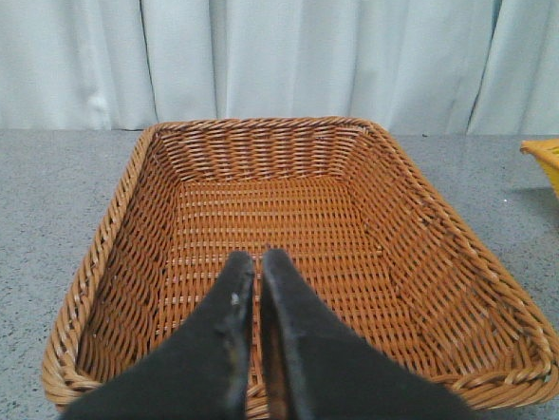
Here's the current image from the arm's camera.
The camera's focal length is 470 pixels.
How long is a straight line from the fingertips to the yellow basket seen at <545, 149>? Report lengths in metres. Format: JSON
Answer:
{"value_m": 0.426}
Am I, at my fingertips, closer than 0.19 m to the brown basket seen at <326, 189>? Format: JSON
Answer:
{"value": false}
